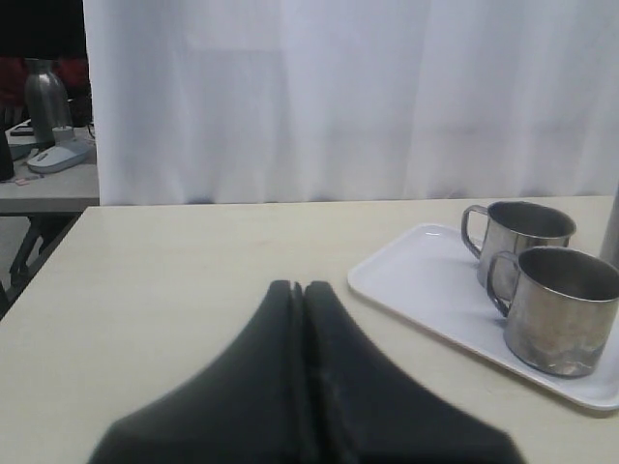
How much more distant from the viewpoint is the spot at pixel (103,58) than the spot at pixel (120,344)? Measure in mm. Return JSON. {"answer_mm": 171}
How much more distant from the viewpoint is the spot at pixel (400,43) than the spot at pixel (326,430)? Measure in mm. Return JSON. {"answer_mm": 564}
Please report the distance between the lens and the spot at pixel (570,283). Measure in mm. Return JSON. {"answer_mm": 428}
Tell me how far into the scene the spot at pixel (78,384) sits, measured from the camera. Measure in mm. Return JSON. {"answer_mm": 397}
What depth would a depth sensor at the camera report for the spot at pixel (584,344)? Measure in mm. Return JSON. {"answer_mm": 388}
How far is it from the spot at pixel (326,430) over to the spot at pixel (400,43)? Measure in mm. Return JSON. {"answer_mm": 627}
